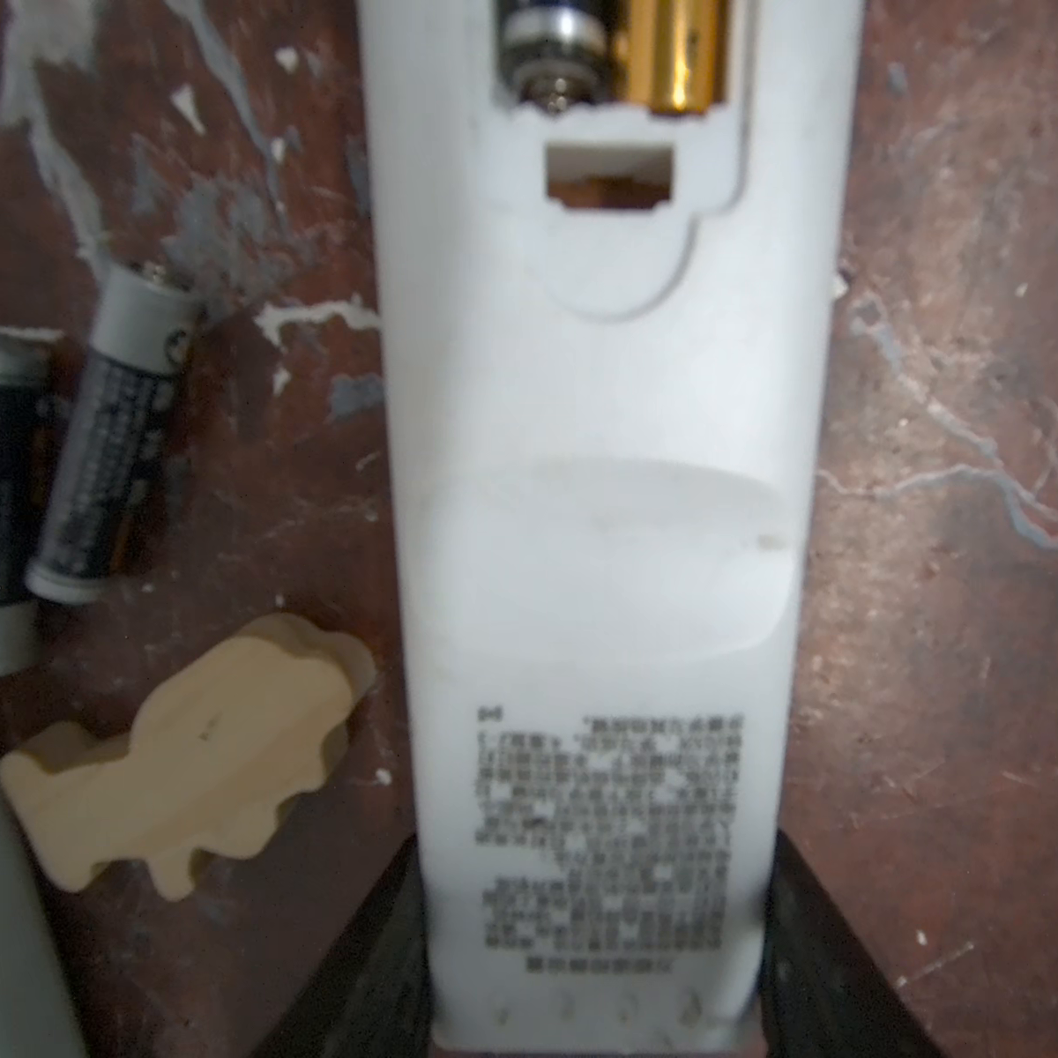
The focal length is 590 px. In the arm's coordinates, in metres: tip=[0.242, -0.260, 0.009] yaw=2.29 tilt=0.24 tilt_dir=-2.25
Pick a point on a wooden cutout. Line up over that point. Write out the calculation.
Wooden cutout: pixel (160, 795)
Where the gripper would land: (595, 870)
Offset right in the image ≈ -0.063 m
Offset up in the image ≈ 0.016 m
Image right, in the arm's axes = (cos(yaw), sin(yaw)) = (cos(2.29), sin(2.29)) = (-0.659, 0.752)
Image up, in the arm's axes = (-sin(yaw), cos(yaw)) = (-0.752, -0.659)
Move = offset right × image right + offset up × image up = -0.063 × (-0.659, 0.752) + 0.016 × (-0.752, -0.659) = (0.029, -0.058) m
Target = tip + move = (0.242, -0.260) + (0.029, -0.058) = (0.271, -0.318) m
Distance to move = √(0.029² + (-0.058)²) = 0.065 m
Already lined up (within 0.02 m)? 0.065 ≥ 0.02, so no
